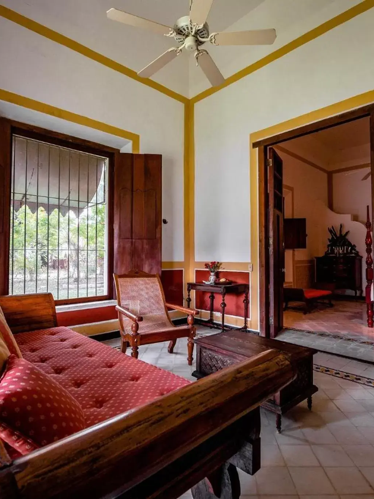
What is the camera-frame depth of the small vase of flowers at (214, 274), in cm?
445.7
